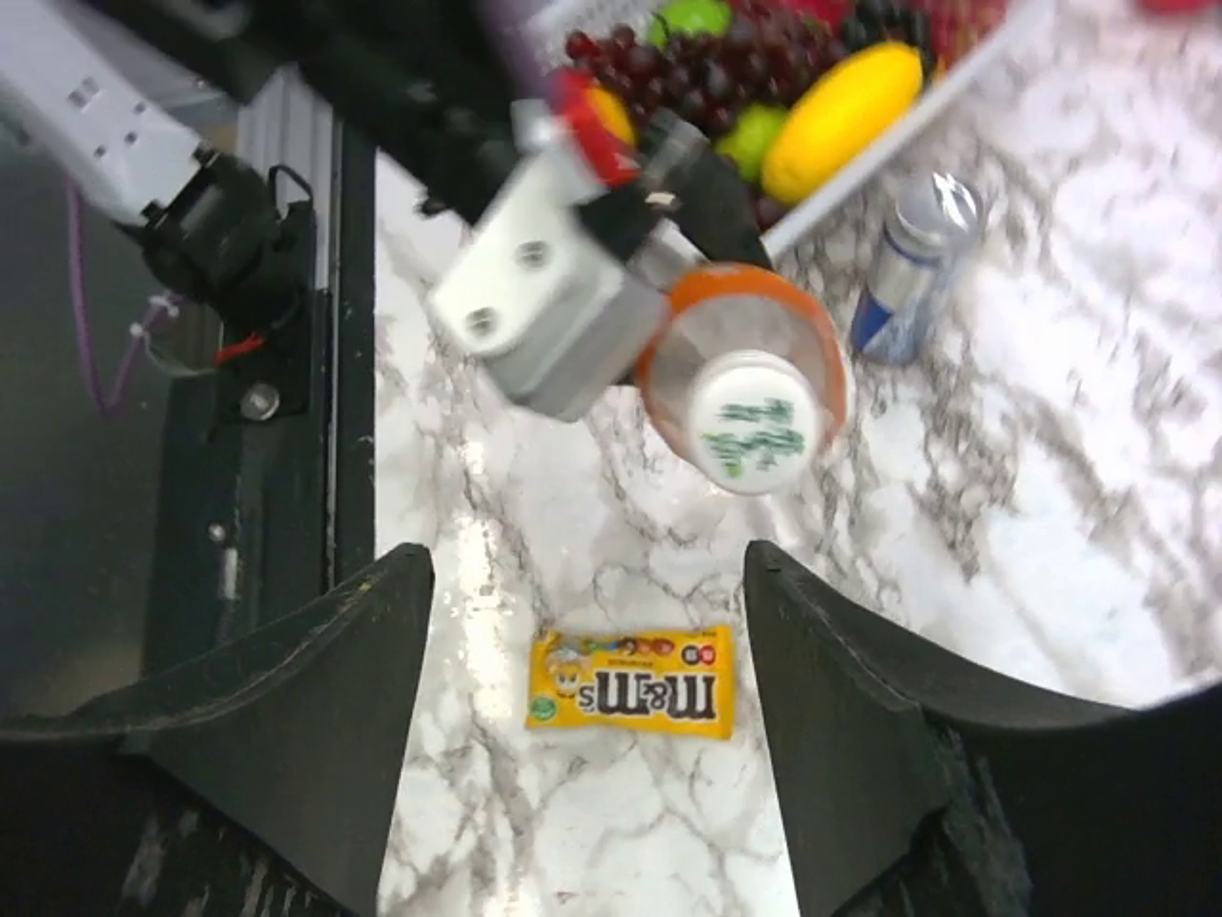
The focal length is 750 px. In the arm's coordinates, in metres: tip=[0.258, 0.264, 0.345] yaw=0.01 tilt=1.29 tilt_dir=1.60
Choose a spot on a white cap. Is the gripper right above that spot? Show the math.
White cap: pixel (757, 419)
Spot straight below the gripper: (642, 715)
Error right in the picture ≈ 0.036 m
Error up in the picture ≈ 0.032 m
Picture right, in the arm's axes = (cos(yaw), sin(yaw)) = (cos(0.01), sin(0.01)) = (1.000, 0.010)
Picture up, in the arm's axes = (-sin(yaw), cos(yaw)) = (-0.010, 1.000)
Move = error right × picture right + error up × picture up = 0.036 × (1.000, 0.010) + 0.032 × (-0.010, 1.000) = (0.036, 0.032) m
Target = tip + move = (0.258, 0.264) + (0.036, 0.032) = (0.294, 0.296) m
Distance to move = √(0.036² + 0.032²) = 0.048 m
Lined up (within 0.02 m)? 0.048 ≥ 0.02, so no
